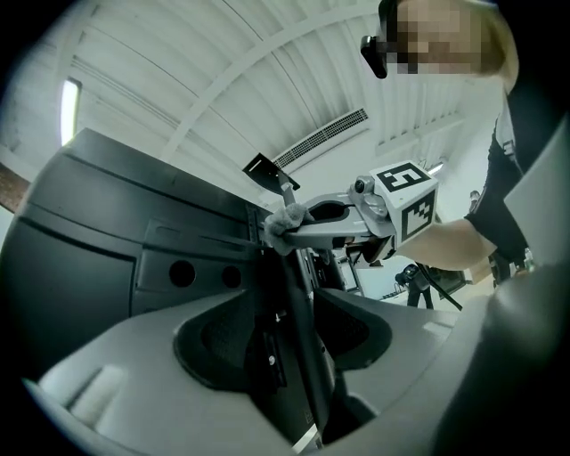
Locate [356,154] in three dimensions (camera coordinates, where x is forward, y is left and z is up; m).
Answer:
(1.441, -0.898, 0.880)

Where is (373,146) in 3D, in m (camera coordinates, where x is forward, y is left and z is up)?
(1.338, -1.100, 0.972)

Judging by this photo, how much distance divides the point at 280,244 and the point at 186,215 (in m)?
0.217

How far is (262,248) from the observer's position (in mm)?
252

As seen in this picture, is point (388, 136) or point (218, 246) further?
point (388, 136)

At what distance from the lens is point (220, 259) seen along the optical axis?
7.00 inches

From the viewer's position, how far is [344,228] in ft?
0.486

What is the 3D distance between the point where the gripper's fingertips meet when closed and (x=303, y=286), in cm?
11.7

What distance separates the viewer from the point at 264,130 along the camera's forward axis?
4.208 ft

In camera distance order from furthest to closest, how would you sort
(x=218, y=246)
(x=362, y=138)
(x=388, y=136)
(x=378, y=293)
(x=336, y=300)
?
1. (x=378, y=293)
2. (x=388, y=136)
3. (x=362, y=138)
4. (x=218, y=246)
5. (x=336, y=300)

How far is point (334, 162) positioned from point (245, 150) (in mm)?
1090

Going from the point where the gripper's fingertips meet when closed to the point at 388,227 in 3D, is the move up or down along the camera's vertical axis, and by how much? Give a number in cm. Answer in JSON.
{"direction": "up", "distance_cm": 5.1}

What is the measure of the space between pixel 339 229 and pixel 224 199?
333 millimetres

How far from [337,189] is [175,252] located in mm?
2794

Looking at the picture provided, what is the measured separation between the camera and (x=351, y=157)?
1.474 m

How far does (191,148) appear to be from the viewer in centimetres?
122.3

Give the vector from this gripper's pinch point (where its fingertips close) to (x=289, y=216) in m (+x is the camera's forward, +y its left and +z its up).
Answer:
(0.039, 0.003, 0.063)

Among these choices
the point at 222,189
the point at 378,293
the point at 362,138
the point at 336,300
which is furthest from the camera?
the point at 378,293

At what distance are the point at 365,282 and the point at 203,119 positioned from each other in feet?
14.016

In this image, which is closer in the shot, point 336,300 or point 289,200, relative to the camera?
point 336,300

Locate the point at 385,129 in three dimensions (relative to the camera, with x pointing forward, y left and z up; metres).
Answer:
(1.418, -1.451, 1.379)

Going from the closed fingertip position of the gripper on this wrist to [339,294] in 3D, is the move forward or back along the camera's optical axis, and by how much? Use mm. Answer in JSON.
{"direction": "back", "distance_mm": 34}

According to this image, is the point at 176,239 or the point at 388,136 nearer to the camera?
the point at 176,239

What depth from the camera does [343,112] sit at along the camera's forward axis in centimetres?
120.2

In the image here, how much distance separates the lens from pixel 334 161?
1.505 metres

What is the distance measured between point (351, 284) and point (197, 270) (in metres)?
3.826

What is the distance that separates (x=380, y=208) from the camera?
136 millimetres
